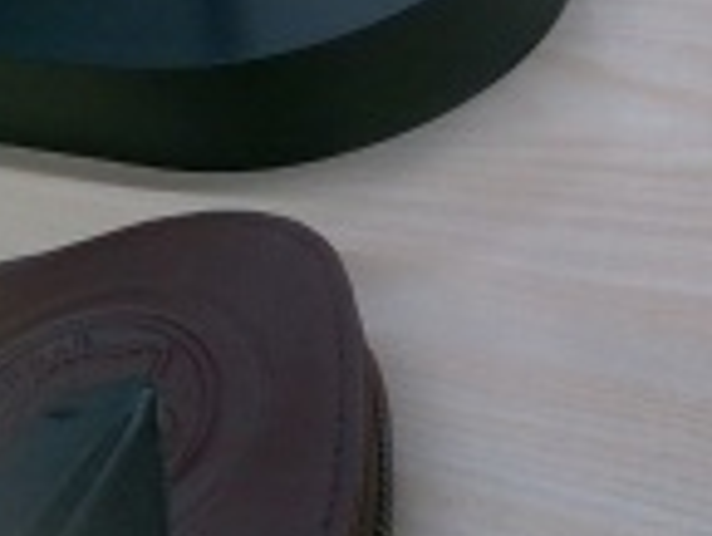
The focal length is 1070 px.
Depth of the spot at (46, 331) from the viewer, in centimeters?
Depth: 19.3 cm.
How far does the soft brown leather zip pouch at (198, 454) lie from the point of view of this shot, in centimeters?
Roughly 16.3 cm from the viewpoint.
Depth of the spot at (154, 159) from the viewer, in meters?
Approximately 0.262 m.
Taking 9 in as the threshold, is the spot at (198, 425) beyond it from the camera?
No
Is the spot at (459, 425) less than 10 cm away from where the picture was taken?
No
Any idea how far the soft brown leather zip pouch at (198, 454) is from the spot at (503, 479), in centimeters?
They're about 5.2 cm apart.
